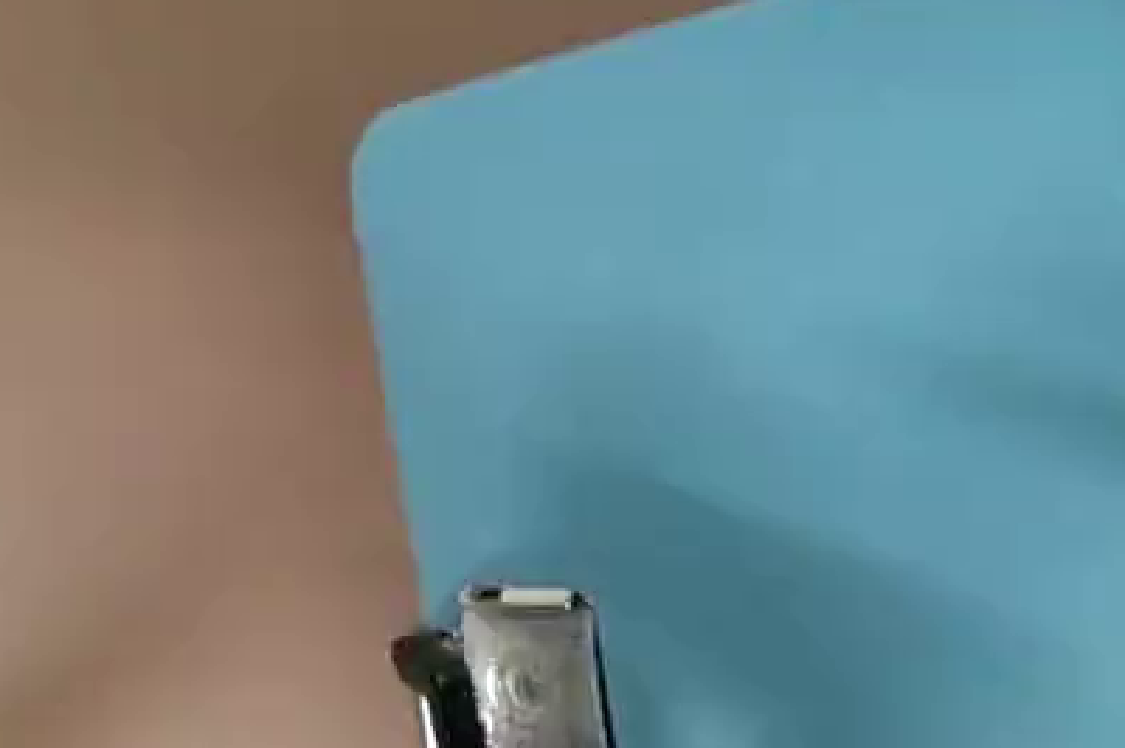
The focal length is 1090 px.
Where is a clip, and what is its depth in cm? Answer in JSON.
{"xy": [541, 710], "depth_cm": 12.6}
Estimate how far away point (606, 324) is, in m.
0.13
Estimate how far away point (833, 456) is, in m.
0.12
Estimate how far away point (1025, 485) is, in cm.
12.0
